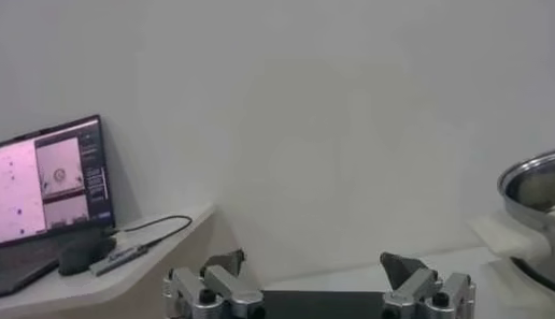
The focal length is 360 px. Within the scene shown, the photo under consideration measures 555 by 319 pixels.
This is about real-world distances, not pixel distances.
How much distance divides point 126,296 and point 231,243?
0.329 metres

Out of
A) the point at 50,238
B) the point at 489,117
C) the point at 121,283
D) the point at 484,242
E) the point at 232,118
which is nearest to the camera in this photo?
the point at 484,242

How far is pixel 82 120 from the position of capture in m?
0.816

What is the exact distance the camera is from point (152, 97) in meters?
0.785

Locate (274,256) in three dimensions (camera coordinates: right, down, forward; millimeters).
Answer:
(-5, 213, 776)

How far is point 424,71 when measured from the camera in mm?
650

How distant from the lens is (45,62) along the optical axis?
832 mm

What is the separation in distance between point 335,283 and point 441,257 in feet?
0.707

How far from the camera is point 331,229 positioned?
28.98 inches

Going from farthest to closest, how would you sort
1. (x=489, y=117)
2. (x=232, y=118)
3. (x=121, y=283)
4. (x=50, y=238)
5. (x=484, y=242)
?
(x=50, y=238) → (x=232, y=118) → (x=489, y=117) → (x=121, y=283) → (x=484, y=242)

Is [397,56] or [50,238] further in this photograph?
[50,238]

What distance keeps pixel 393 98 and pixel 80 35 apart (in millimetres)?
681

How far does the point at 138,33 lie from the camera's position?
0.771m

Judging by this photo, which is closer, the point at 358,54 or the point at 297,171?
the point at 358,54

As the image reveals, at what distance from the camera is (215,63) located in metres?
0.742

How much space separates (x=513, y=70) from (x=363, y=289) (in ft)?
1.587

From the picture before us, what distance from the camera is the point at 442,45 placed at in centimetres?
63.6

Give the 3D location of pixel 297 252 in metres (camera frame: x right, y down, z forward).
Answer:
(0.044, 0.203, 0.762)

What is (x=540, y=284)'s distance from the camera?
31.3cm

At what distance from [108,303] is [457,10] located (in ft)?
3.366

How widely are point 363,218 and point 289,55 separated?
0.360 m

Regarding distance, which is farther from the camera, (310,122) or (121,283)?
(310,122)

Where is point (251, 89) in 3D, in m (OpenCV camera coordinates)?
(-0.052, -0.142, 0.733)
